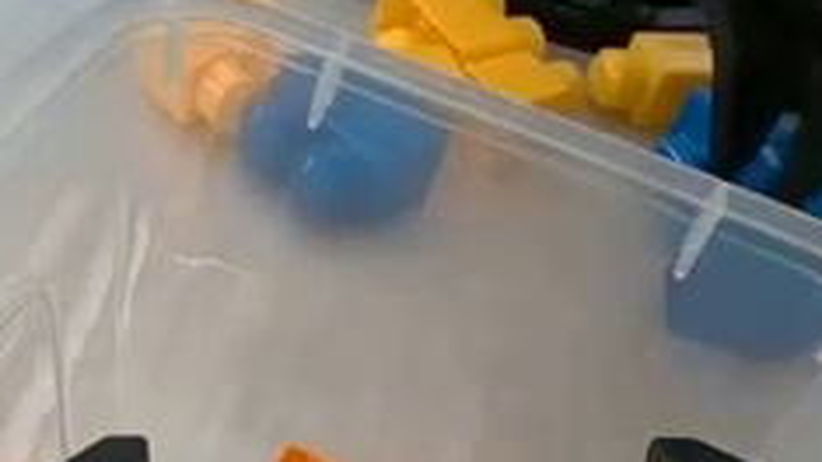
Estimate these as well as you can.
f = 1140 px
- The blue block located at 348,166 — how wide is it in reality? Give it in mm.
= 45
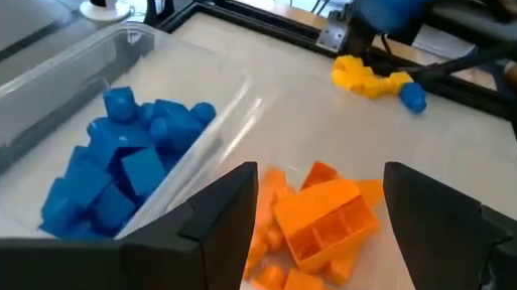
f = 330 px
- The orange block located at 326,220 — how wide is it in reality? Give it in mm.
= 93
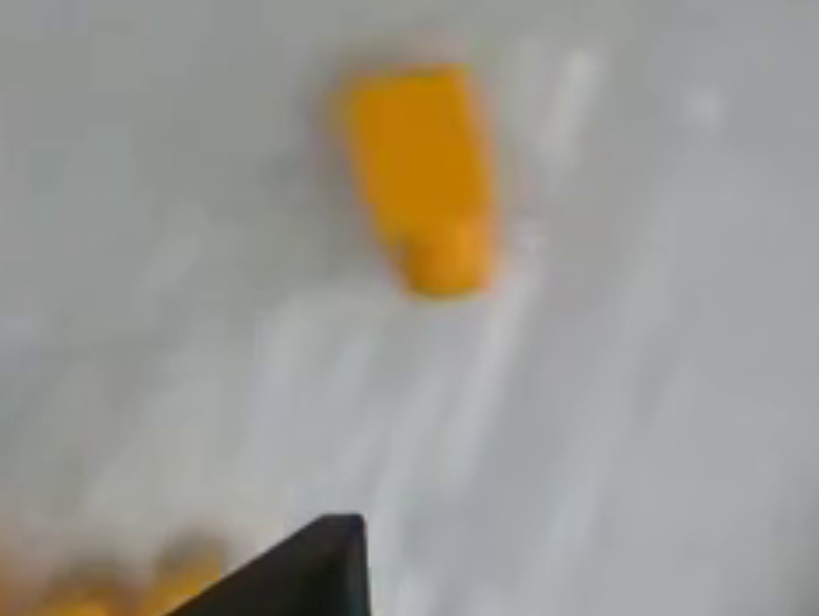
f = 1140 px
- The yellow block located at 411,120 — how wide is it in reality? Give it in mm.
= 31
